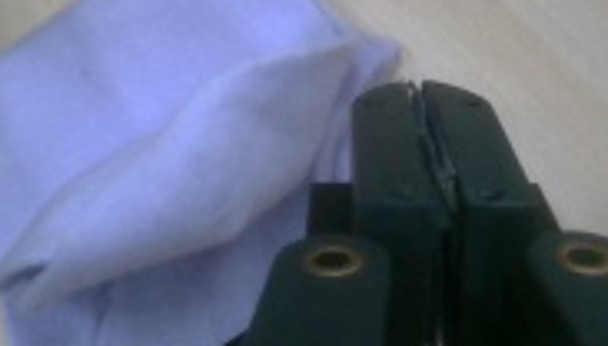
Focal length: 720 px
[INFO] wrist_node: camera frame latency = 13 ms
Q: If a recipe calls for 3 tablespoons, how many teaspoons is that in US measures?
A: Three US tablespoons equal 9 teaspoons.
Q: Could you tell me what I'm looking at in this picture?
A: A black gripper with its jaws nearly closed is in front of a crumpled, partly folded lavender-blue cloth on a pale, wood-like surface.
Q: checking depth order, the surface at (124, 91) or the surface at (496, 177) nearer the camera? Return JSON.
A: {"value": "surface at (496, 177)"}
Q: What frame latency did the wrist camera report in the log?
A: The log reports a frame latency of 13 ms.
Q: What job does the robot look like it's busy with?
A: It seems to be handling or folding a cloth, though the photo alone doesn't make the exact task certain.
Q: Compute the depth of the surface at (509, 244) in camera coordinates. Use mm. Return JSON.
A: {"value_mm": 70}
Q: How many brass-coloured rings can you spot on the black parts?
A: There are two brass-coloured rings.
Q: Please tell me whether the surface at (576, 344) or the cloth at (124, 108) is farther from the camera. Return JSON.
A: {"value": "cloth at (124, 108)"}
